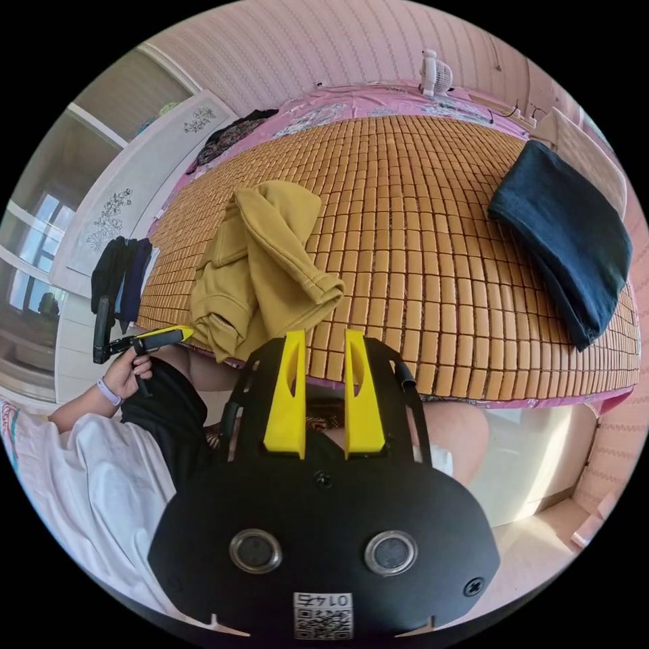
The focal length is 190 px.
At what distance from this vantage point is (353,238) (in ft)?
0.951

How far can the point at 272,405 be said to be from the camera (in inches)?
2.83

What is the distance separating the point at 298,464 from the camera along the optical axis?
4.9 centimetres

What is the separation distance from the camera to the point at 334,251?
0.973 feet

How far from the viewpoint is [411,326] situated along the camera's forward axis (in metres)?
0.237

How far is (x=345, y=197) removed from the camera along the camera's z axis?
1.028ft

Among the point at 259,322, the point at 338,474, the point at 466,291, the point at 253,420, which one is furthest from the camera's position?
the point at 259,322

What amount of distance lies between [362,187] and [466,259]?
0.238 meters

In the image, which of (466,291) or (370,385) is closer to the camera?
(370,385)

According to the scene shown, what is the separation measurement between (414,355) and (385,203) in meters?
0.265

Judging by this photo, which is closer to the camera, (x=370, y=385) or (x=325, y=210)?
(x=370, y=385)

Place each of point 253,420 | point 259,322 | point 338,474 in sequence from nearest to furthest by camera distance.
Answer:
point 338,474
point 253,420
point 259,322

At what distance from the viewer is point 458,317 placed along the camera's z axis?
220mm

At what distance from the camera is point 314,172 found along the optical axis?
359 mm

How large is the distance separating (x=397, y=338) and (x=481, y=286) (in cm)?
15.0

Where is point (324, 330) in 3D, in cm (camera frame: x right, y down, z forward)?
(0.0, -0.4, 27.4)

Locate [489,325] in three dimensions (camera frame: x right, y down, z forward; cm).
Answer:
(22.8, -1.0, 20.3)

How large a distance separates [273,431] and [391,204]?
369mm

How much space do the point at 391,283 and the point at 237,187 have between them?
567mm

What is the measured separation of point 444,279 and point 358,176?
0.934ft

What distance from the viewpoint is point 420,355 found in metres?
0.227

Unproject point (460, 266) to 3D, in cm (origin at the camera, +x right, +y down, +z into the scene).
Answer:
(20.1, -9.8, 22.7)

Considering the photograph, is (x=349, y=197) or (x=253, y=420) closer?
(x=253, y=420)
